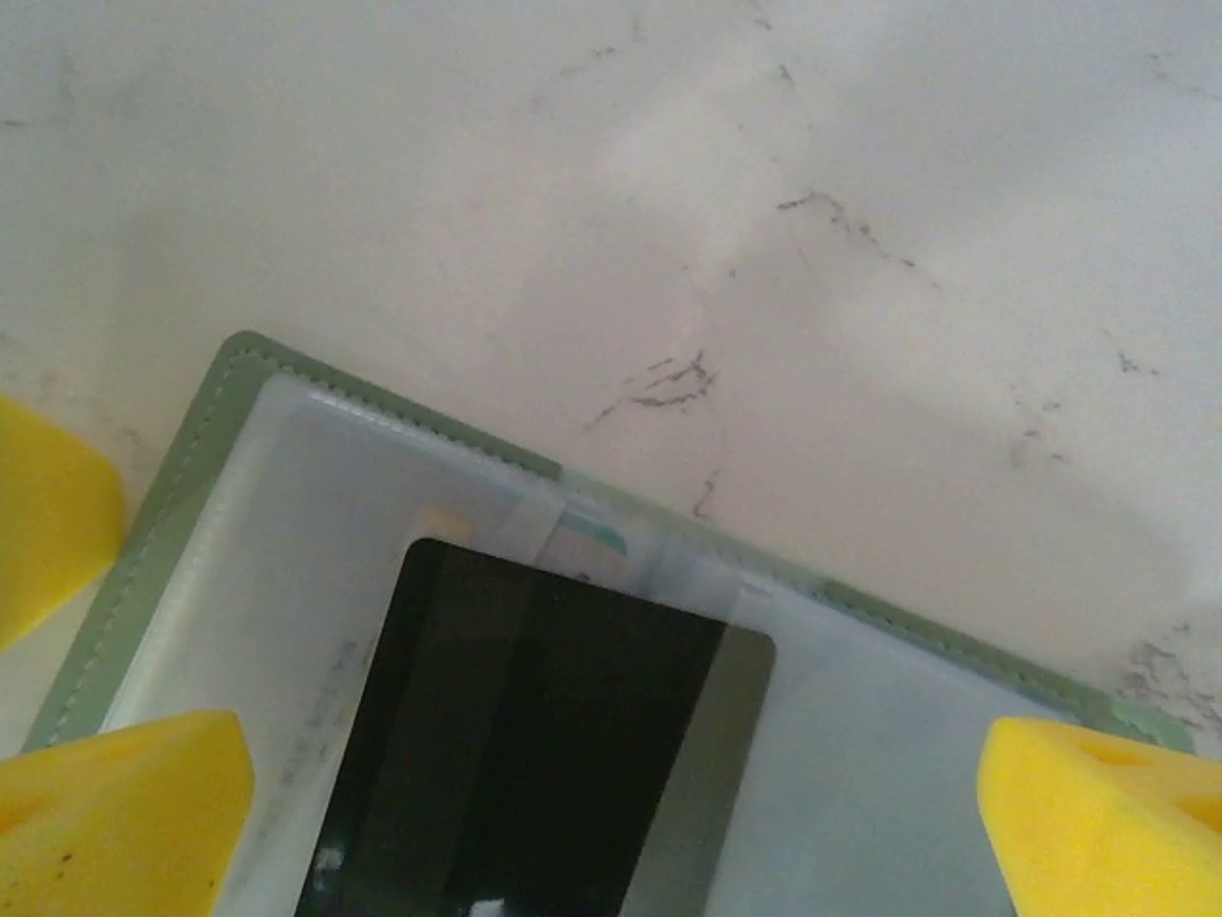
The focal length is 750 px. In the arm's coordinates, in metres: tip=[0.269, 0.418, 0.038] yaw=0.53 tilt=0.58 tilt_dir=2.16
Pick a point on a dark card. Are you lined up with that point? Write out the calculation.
Dark card: at (556, 726)
Going straight down, the gripper lands at: (621, 726)
Error right in the image ≈ -0.010 m
Error up in the image ≈ 0.001 m
Image right, in the arm's axes = (cos(yaw), sin(yaw)) = (cos(0.53), sin(0.53)) = (0.863, 0.506)
Image up, in the arm's axes = (-sin(yaw), cos(yaw)) = (-0.506, 0.863)
Move = error right × image right + error up × image up = -0.010 × (0.863, 0.506) + 0.001 × (-0.506, 0.863) = (-0.009, -0.004) m
Goal = tip + move = (0.269, 0.418) + (-0.009, -0.004) = (0.260, 0.414) m
Distance to move = √((-0.009)² + (-0.004)²) = 0.010 m
Lined up (within 0.02 m)? 0.010 < 0.02, so yes
